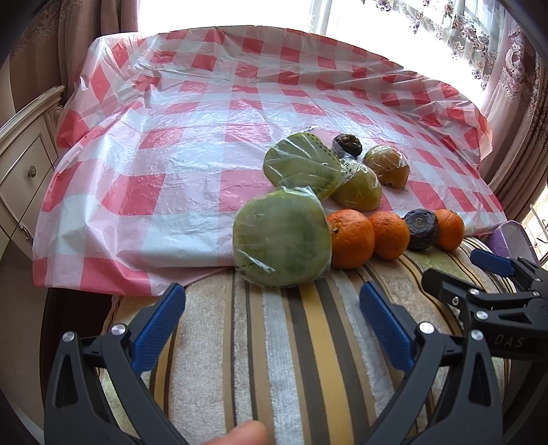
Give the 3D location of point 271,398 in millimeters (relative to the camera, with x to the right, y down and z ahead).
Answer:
(-1, 78, 72)

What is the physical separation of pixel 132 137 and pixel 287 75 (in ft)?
1.410

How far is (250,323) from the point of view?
10.6cm

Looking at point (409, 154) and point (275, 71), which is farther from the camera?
point (275, 71)

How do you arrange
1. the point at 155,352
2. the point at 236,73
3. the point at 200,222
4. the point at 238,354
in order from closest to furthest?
the point at 155,352, the point at 238,354, the point at 200,222, the point at 236,73

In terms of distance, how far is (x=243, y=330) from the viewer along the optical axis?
10.3cm

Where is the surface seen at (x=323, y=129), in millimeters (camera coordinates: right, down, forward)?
(75, -143, 285)

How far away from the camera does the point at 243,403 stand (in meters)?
0.071

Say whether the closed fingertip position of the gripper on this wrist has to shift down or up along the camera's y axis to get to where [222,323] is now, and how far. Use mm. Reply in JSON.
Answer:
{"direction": "down", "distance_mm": 21}

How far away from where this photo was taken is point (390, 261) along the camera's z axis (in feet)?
0.464

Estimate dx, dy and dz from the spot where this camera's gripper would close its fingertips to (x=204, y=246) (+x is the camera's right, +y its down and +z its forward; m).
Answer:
(-0.048, -0.020, 0.014)

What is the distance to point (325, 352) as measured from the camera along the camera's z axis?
0.086m

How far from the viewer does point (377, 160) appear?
0.705 ft

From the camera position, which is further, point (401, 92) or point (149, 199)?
point (401, 92)

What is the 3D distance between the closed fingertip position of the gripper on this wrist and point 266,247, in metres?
0.024

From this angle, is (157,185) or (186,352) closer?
(186,352)

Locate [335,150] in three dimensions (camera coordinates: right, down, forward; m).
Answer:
(0.077, -0.092, 0.239)

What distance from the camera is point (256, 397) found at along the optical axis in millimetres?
73

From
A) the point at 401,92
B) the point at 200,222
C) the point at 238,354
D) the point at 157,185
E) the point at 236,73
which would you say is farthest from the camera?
the point at 401,92

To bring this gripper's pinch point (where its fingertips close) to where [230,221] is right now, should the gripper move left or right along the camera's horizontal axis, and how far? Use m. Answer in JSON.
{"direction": "left", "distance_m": 0.032}

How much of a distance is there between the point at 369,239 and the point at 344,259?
0.85 inches

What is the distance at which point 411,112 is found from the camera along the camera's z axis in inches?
19.14

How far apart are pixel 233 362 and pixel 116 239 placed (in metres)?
0.125

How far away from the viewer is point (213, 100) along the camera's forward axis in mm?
329

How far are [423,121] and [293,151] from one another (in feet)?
1.939

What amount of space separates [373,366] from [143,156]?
0.917ft

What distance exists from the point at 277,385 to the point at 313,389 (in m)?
0.016
